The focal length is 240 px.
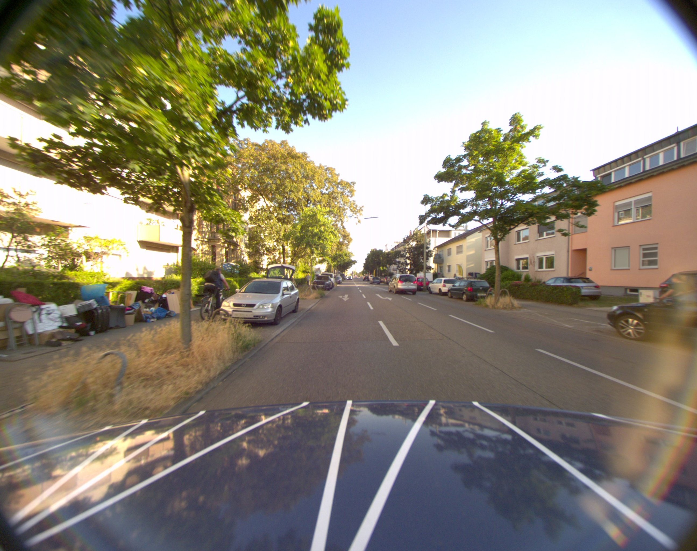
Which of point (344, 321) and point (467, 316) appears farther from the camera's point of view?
point (467, 316)

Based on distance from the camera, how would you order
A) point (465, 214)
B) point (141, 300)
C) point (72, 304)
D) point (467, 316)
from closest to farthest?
point (72, 304) → point (141, 300) → point (467, 316) → point (465, 214)

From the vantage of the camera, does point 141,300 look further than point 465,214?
No

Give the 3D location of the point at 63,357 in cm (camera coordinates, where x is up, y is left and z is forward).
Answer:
(-153, 556, 475)

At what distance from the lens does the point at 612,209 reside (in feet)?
56.7

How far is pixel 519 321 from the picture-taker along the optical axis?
9257 millimetres

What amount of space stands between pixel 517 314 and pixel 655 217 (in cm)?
1299

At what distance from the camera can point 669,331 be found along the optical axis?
5337mm

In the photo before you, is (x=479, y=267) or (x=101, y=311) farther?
(x=479, y=267)

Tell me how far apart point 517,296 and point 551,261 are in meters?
12.9

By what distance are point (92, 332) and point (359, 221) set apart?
986 inches

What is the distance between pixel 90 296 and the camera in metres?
6.12

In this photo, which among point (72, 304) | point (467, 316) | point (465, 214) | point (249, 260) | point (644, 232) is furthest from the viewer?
point (249, 260)

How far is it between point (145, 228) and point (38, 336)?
1432 centimetres

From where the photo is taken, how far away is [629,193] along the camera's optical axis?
1621 centimetres

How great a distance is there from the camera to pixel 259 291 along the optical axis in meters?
8.85

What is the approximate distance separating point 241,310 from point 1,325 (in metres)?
4.16

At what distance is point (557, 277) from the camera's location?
21946mm

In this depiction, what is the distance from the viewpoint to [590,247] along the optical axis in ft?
61.7

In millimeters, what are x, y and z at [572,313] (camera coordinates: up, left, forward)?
(-1547, -9679, 10628)

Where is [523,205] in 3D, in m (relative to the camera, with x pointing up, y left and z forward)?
(2.81, -6.78, 9.54)

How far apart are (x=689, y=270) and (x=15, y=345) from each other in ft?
87.3

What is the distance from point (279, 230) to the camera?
841 inches
